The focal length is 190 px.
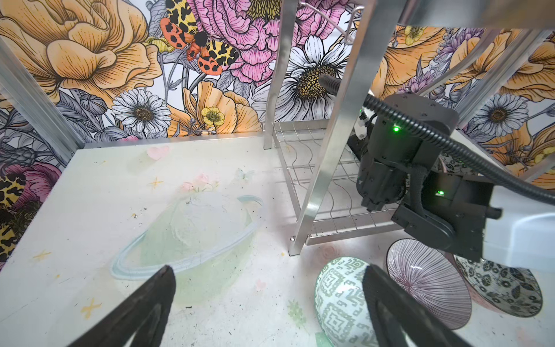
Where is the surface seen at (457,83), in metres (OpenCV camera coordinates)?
(0.588, -0.246, 0.609)

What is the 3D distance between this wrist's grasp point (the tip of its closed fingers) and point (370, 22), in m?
0.143

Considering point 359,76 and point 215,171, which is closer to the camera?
point 359,76

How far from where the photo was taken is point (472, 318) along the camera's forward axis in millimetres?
308

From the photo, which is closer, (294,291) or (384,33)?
(384,33)

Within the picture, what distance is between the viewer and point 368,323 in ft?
0.949

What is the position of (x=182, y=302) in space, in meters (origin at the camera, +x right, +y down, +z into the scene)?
(-0.133, 0.192, 0.296)

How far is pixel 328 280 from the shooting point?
311 mm

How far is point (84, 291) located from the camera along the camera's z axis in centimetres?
29.7

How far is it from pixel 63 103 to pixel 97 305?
1.388 ft

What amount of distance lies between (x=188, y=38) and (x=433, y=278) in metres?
0.605

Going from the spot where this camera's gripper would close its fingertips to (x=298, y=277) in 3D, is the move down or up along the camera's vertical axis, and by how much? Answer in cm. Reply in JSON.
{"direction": "down", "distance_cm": 12.3}

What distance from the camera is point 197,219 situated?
38.2cm

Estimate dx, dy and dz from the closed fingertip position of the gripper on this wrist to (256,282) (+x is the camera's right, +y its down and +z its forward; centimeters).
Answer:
(-2.2, 12.6, 22.6)

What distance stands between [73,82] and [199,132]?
10.77 inches

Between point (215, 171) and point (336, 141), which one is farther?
point (215, 171)

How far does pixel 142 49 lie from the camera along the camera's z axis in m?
0.398

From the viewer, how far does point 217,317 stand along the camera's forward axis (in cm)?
28.7

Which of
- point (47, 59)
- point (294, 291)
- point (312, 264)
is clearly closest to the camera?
point (294, 291)

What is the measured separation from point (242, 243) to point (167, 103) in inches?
14.54

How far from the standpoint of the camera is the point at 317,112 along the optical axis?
585 millimetres

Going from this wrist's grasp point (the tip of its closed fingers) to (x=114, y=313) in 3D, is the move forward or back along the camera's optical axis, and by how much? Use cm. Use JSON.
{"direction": "back", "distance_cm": 3.0}

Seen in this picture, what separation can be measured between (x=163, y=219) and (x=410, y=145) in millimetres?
411

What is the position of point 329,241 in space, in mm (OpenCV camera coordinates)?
(113, 132, 371)

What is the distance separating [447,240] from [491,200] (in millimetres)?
50

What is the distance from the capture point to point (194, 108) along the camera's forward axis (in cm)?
50.9

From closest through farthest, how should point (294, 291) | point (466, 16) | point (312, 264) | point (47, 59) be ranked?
point (466, 16) < point (294, 291) < point (312, 264) < point (47, 59)
